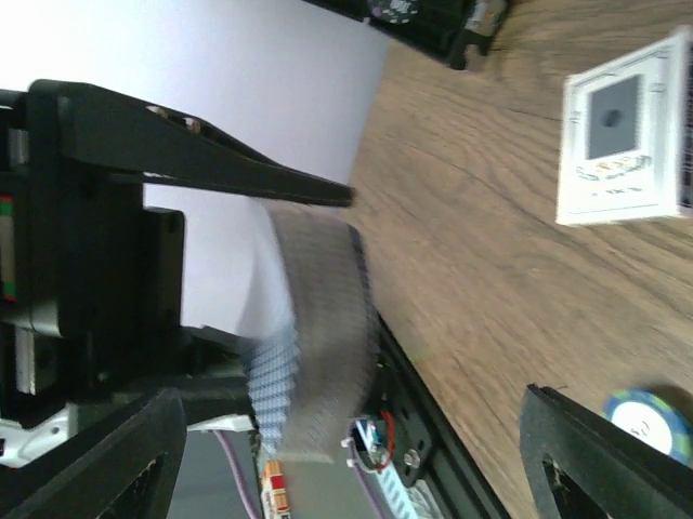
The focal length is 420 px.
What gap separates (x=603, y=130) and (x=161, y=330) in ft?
0.81

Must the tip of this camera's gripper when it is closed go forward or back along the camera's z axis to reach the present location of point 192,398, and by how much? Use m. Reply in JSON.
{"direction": "forward", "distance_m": 0.034}

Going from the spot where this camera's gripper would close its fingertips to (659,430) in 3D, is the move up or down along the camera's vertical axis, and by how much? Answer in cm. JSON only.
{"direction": "down", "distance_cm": 4.8}

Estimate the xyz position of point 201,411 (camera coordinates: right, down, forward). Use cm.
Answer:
(-4.4, 4.7, 13.1)

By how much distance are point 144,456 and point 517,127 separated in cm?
32.2

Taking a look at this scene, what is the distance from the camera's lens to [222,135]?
152 millimetres

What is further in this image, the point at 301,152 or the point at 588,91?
the point at 301,152

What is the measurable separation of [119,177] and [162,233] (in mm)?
38

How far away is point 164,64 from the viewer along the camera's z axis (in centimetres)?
49.2

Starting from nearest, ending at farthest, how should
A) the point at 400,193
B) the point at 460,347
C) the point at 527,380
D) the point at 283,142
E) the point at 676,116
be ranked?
the point at 676,116 < the point at 527,380 < the point at 460,347 < the point at 400,193 < the point at 283,142

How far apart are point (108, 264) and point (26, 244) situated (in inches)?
0.98

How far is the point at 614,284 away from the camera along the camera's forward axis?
0.24 m

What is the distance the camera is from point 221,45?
1.645 ft

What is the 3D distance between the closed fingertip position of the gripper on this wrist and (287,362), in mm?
18

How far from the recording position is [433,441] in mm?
361

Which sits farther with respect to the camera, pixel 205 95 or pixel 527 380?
pixel 205 95

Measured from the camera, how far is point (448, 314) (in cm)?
36.9

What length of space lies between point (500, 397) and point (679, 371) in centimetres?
12.2

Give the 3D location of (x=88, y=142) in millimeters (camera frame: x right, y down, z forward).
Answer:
(-66, -30, 108)

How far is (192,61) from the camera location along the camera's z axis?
1.638 ft

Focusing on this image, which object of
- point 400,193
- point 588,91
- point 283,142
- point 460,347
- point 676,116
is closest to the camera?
point 676,116

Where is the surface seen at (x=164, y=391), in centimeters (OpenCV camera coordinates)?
(-3.8, 2.8, 8.8)

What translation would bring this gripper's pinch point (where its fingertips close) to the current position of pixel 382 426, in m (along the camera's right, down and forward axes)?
(0.038, 0.137, 0.337)

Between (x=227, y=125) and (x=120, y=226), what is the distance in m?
0.45

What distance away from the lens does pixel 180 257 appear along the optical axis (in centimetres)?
17.5

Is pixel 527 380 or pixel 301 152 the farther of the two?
pixel 301 152

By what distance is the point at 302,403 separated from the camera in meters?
0.10
